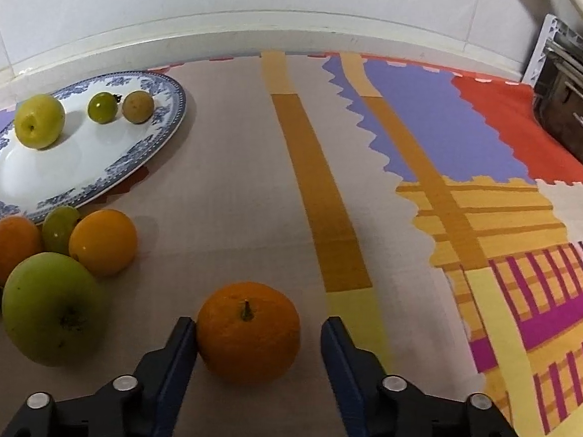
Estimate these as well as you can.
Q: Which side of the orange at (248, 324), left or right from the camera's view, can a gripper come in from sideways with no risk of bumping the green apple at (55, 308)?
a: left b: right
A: b
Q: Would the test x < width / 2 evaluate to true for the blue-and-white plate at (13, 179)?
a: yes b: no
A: a
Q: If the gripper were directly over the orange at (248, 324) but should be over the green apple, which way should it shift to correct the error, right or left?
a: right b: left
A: b
